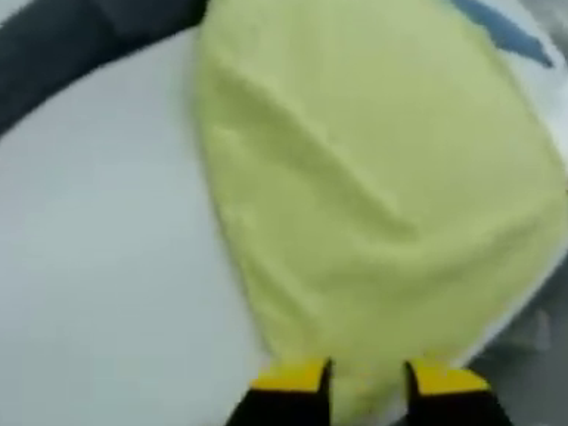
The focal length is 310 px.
Q1. Which is closer: pixel (x=381, y=381), pixel (x=279, y=403)?
A1. Pixel (x=279, y=403)

Q2. Compared with pixel (x=359, y=245), is pixel (x=480, y=18) farther from the camera?
A2. Yes

Q3. Estimate the camera's range to pixel (x=117, y=148). A rough figure will do.
A3. About 127 mm

Q4. Tell me the distance from the camera to pixel (x=288, y=167). A rough figure will do.
A4. About 143 mm

